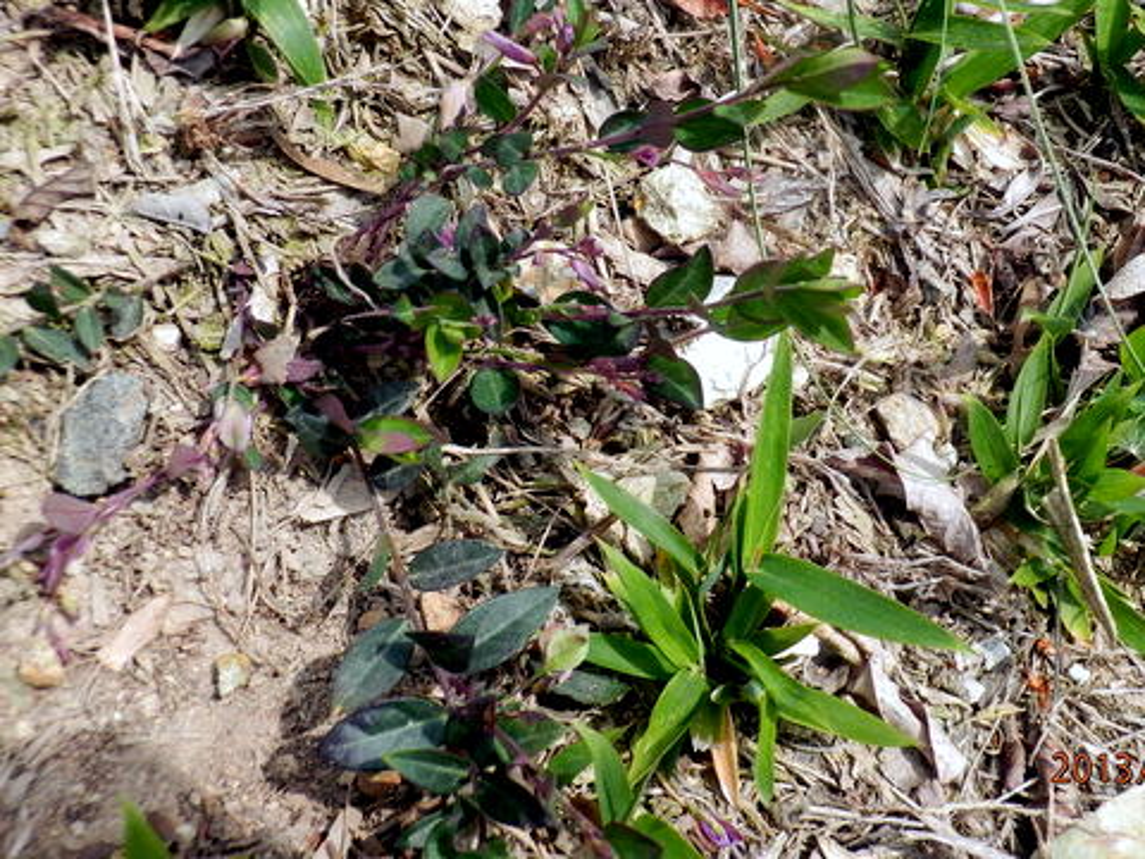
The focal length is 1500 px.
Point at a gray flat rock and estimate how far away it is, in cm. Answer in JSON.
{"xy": [101, 435], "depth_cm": 29.0}
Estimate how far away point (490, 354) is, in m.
0.32
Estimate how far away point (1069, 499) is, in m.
0.34
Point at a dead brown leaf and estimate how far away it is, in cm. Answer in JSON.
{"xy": [726, 757], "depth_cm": 30.7}
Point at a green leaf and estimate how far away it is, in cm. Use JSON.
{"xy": [769, 459], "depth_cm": 31.4}
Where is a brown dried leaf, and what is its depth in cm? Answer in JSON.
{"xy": [330, 168], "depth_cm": 32.3}
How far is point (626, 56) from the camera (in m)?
0.36
